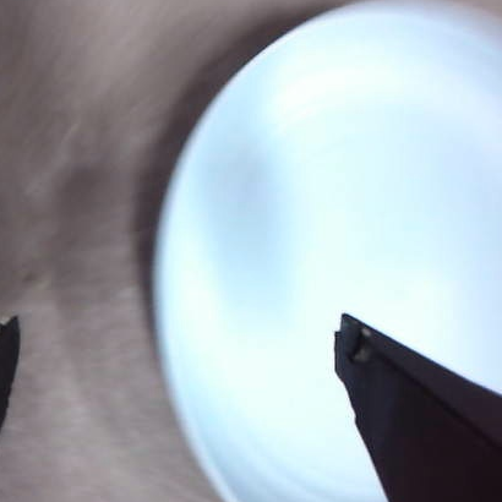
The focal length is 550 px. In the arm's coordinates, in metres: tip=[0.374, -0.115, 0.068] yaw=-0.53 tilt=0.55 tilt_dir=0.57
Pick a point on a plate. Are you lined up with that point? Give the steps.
Plate: at (369, 175)
Where the gripper would land: (134, 323)
Error right in the image ~ 0.088 m
Error up in the image ~ 0.053 m
Image right, in the arm's axes = (cos(yaw), sin(yaw)) = (cos(-0.53), sin(-0.53)) = (0.863, -0.506)
Image up, in the arm's axes = (-sin(yaw), cos(yaw)) = (0.506, 0.863)
Move = error right * image right + error up * image up = 0.088 * (0.863, -0.506) + 0.053 * (0.506, 0.863) = (0.103, 0.001) m
Target = tip + move = (0.374, -0.115) + (0.103, 0.001) = (0.477, -0.114) m
Length of the move = sqrt(0.103**2 + 0.001**2) = 0.103 m
Lined up (within 0.02 m)? 0.103 >= 0.02, so no
